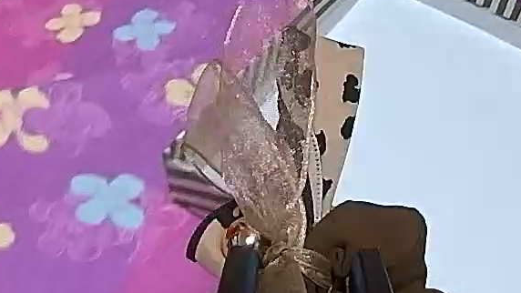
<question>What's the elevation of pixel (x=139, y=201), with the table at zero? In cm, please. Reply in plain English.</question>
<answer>It's 0 cm up.</answer>
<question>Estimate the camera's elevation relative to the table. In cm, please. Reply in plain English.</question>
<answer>It's 23 cm up.</answer>
